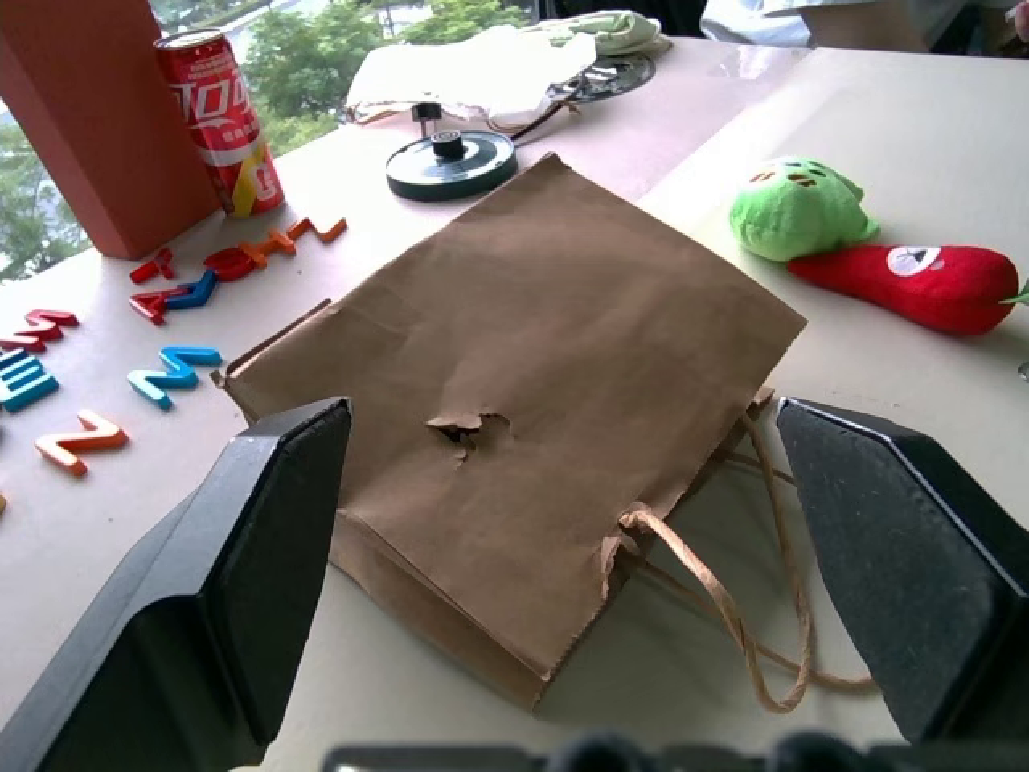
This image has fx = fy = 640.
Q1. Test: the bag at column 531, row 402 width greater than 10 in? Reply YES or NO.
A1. NO

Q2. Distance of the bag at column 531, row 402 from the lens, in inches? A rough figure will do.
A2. The range from the camera to the bag at column 531, row 402 is 9 in.

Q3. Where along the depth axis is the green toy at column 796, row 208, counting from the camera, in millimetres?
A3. The range from the camera to the green toy at column 796, row 208 is 357 mm.

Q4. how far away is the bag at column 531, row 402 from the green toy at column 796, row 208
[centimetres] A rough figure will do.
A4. The Euclidean distance from the green toy at column 796, row 208 to the bag at column 531, row 402 measures 23 cm.

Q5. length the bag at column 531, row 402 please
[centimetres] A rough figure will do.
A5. From one end to the other, the bag at column 531, row 402 is roughly 20 cm.

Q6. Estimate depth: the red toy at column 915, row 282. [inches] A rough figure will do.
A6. Measured from the camera, the red toy at column 915, row 282 is 13 in away.

